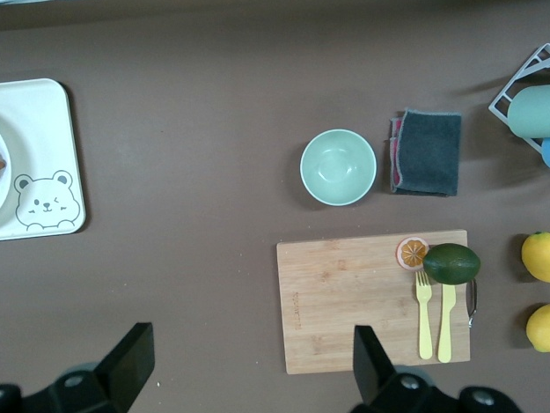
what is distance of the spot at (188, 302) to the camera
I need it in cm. 61.3
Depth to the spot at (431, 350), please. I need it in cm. 58.7
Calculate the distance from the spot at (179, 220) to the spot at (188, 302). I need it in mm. 149
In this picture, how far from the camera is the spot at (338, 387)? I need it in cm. 61.6
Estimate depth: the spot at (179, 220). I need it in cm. 60.2
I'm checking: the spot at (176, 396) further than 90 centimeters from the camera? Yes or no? no
